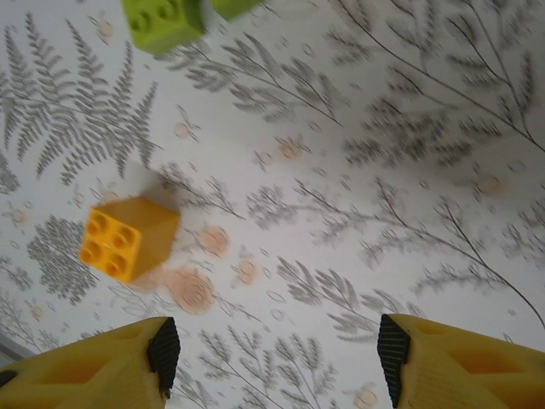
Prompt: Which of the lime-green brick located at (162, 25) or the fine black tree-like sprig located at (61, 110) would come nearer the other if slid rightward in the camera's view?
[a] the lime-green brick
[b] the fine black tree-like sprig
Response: b

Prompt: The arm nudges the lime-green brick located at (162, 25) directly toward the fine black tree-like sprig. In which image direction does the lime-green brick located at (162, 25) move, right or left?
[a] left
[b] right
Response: a

